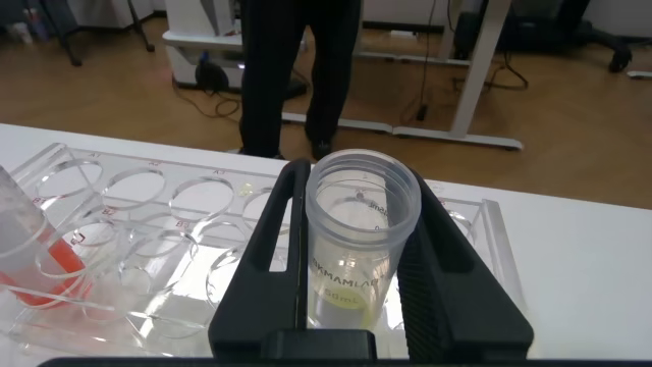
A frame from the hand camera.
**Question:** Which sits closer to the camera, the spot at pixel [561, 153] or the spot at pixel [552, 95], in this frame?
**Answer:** spot at pixel [561, 153]

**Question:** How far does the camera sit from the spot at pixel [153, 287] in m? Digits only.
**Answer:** 0.20

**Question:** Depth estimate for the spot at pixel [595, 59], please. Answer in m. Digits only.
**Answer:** 2.33

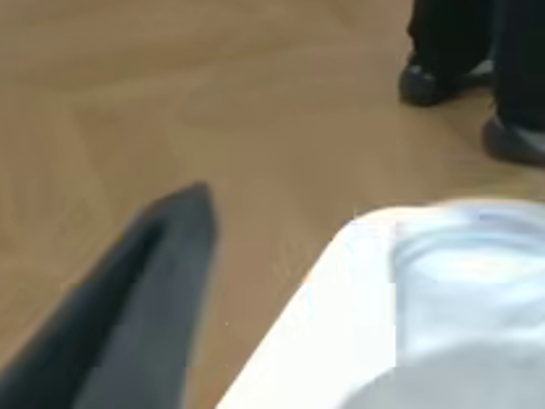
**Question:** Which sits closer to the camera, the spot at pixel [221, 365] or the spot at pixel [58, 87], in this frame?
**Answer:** spot at pixel [221, 365]

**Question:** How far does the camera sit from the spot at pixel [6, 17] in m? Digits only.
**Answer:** 1.96

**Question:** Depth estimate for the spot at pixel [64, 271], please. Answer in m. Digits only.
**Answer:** 1.35

